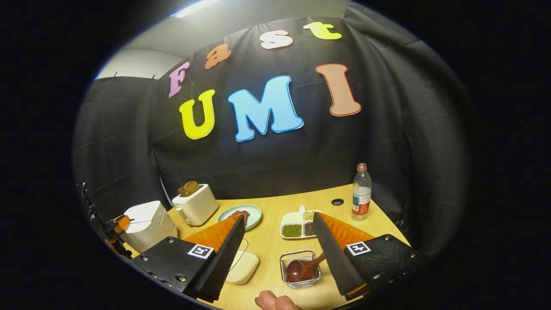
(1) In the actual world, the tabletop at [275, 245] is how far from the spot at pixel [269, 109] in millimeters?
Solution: ~628 mm
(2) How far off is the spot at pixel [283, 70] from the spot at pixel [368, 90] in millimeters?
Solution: ~430 mm
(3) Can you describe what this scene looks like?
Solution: A light wooden table stands in front of black curtains hung with large colourful letters. On the table are a divided white dish of food, a wire basket, a plate, a clear bottle and some white items. Two dark gripper jaws with orange parts and square markers reach in from the sides, and a bit of a hand shows at the bottom.
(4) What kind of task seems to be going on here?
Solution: Some kind of food preparation or serving
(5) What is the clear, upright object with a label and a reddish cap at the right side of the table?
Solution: A plastic bottle
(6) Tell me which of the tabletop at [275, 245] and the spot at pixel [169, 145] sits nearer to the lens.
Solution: the tabletop at [275, 245]
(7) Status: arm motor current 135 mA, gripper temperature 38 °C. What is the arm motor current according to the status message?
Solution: 135 mA
